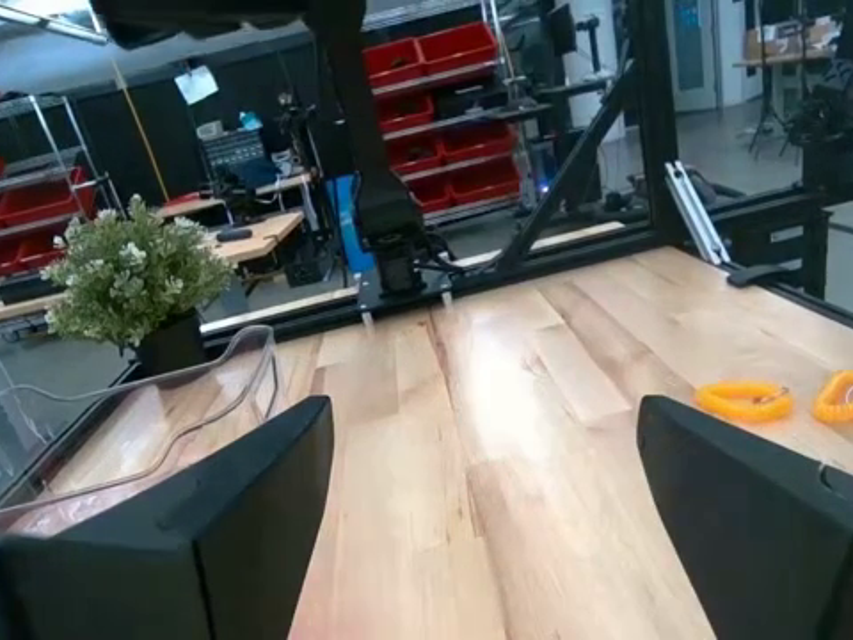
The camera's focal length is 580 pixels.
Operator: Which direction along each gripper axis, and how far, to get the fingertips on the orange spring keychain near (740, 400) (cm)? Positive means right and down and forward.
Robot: 20.8, 13.8, 27.6
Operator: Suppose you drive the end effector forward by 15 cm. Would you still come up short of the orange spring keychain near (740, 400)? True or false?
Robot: True
